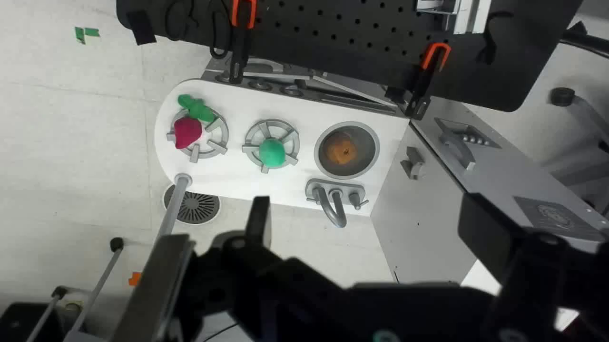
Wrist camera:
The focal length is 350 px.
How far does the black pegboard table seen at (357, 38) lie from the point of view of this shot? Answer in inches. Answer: 19
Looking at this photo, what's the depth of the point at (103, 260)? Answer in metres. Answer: 1.56
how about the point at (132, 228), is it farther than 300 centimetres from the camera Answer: Nope.
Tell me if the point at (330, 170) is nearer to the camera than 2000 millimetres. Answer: Yep.
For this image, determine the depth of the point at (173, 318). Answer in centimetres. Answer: 9
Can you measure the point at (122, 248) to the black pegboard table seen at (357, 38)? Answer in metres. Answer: 1.45
